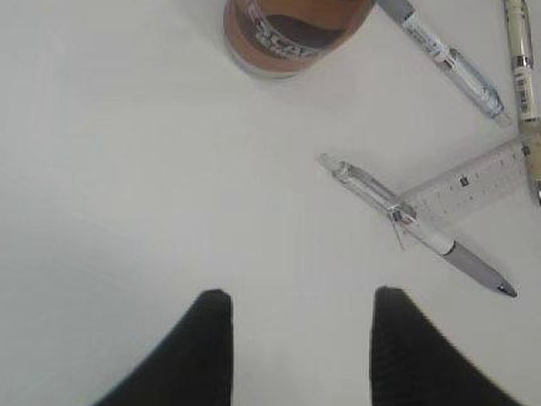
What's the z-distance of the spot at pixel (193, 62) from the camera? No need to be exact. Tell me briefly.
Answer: The spot at pixel (193, 62) appears at a camera distance of 0.33 m.
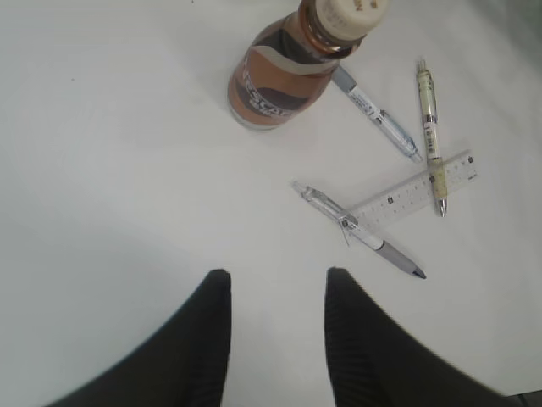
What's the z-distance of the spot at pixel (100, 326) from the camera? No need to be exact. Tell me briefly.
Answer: The spot at pixel (100, 326) appears at a camera distance of 0.29 m.
